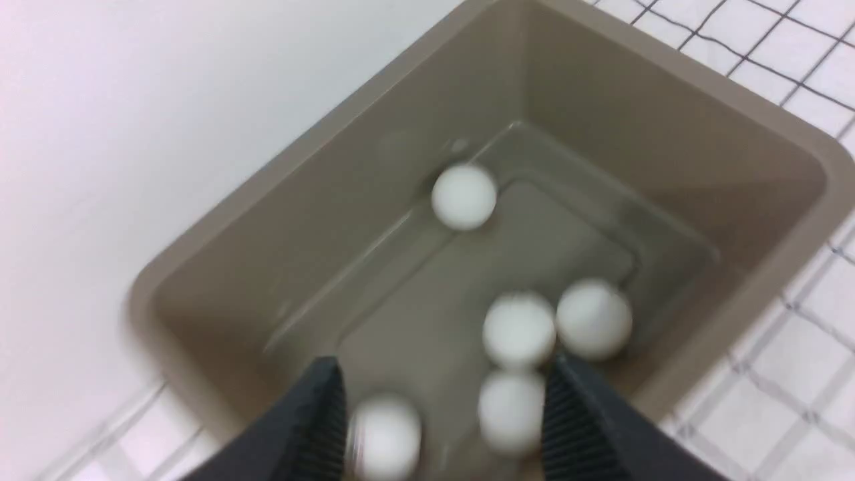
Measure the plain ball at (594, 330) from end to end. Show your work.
Real span ≈ 4.3 cm
Edges: (594, 279), (594, 361)
Span in pixels = 361 − 279 = 82 px
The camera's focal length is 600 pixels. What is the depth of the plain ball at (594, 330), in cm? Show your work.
Distance = focal length × real span ÷ span in pixels = 600 × 4.3 ÷ 82 = 31.5 cm
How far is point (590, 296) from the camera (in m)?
0.314
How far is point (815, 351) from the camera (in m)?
0.332
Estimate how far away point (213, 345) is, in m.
0.318
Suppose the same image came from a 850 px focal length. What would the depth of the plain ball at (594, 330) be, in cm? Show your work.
Distance = focal length × real span ÷ span in pixels = 850 × 4.3 ÷ 82 = 44.6 cm
